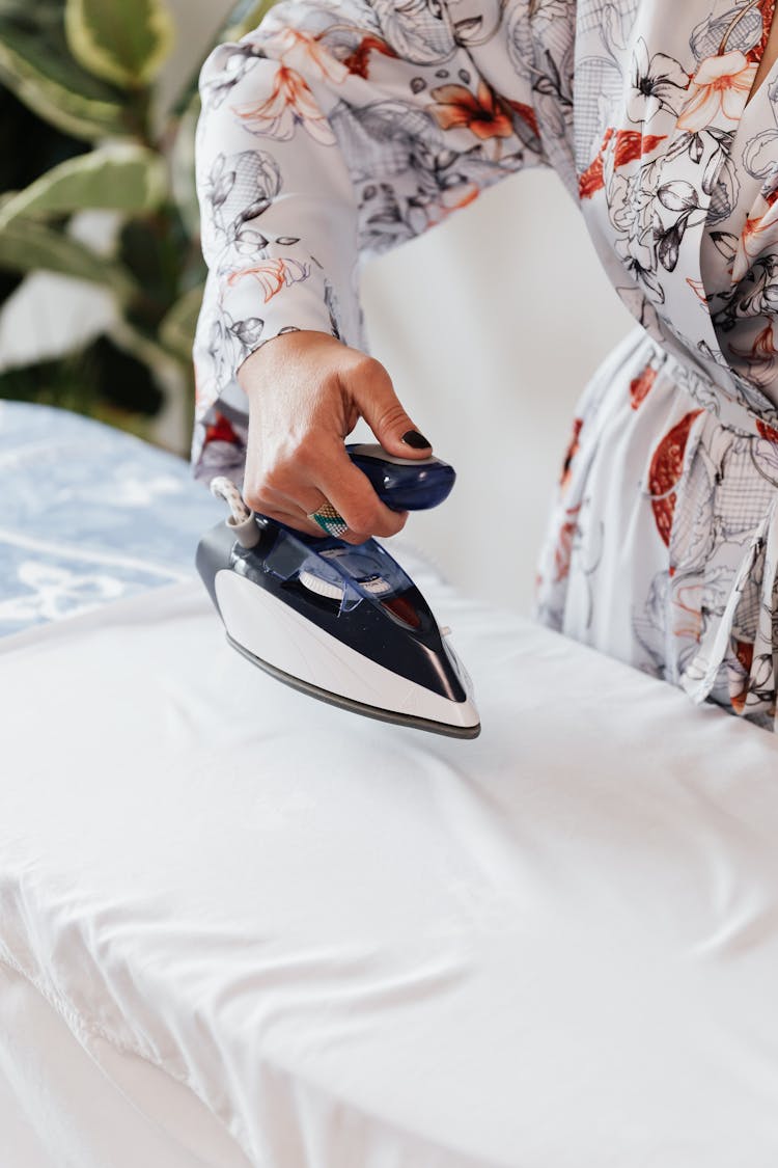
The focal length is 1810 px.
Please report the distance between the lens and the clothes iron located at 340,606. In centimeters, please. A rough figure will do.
119 centimeters.
